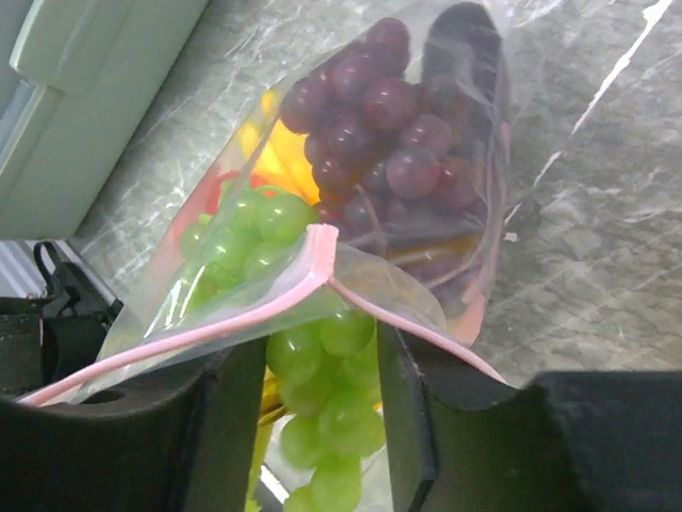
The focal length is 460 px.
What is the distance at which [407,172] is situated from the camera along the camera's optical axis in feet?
0.654

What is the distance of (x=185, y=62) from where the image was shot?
439 mm

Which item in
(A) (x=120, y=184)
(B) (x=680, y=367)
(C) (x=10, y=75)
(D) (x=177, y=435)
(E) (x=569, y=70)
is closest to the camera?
(D) (x=177, y=435)

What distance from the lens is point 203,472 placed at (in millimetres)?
76

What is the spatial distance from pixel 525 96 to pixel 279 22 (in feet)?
0.719

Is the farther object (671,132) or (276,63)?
(276,63)

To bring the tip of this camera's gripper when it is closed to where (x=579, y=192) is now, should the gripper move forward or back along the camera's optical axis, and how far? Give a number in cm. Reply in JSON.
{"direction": "forward", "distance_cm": 14.3}

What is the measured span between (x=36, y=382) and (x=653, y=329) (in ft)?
1.392

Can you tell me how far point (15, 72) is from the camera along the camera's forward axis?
1.126 ft

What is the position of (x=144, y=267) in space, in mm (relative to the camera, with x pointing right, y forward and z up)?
(-188, 441, -11)

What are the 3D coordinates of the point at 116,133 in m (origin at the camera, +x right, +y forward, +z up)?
(-0.211, 0.433, 0.115)

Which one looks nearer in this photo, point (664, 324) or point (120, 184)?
point (664, 324)

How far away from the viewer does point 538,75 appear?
0.307 meters

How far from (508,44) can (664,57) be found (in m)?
0.094

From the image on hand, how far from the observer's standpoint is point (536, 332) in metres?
0.297

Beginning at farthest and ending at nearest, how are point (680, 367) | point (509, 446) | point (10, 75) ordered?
point (10, 75) > point (680, 367) > point (509, 446)

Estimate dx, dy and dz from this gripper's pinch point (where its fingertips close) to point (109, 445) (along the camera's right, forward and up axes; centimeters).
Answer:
(-1.8, -10.3, -0.1)

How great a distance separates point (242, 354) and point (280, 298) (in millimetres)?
24

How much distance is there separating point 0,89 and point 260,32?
207 millimetres

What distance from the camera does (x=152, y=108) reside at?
17.80 inches

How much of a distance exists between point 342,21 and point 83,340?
1.147 ft

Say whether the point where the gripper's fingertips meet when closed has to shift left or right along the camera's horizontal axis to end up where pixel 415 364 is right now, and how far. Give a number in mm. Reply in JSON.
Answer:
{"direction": "right", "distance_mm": 20}

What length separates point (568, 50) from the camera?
30.1 cm

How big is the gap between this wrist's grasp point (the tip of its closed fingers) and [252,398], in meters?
0.042

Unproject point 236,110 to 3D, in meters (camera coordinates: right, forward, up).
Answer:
(-0.093, 0.409, 0.129)

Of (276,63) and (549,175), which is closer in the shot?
(549,175)

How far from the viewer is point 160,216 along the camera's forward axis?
43.8 centimetres
